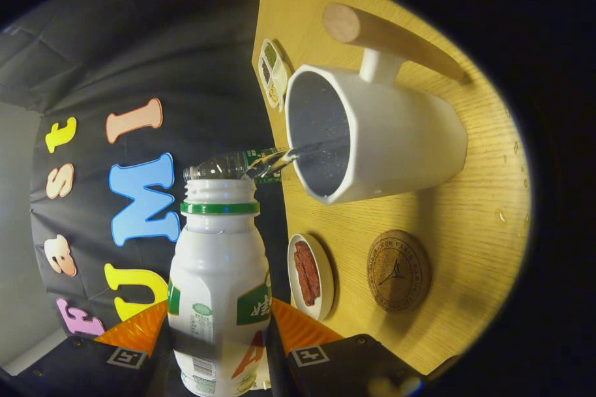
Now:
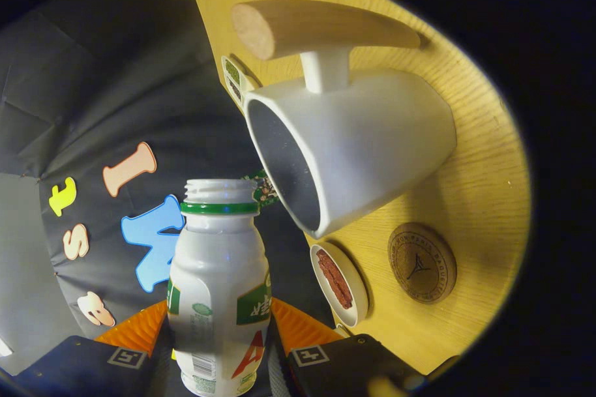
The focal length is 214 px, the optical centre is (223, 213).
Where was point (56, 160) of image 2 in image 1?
[65, 99]
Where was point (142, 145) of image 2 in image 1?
[154, 100]
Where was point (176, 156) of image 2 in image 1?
[182, 118]
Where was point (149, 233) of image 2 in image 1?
[136, 185]
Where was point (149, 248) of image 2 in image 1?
[131, 200]
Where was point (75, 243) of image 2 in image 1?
[59, 182]
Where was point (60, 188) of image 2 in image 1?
[60, 126]
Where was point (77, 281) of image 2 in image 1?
[50, 222]
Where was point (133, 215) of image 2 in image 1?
[124, 164]
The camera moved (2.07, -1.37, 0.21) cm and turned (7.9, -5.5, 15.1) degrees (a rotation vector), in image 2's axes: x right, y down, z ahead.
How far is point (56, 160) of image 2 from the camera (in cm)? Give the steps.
Match in image 1: (65, 99)
Lens distortion: too large to triangulate
Estimated depth ≈ 86.8 cm
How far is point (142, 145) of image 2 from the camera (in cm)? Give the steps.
Match in image 1: (154, 100)
Lens distortion: too large to triangulate
Estimated depth ≈ 80.4 cm
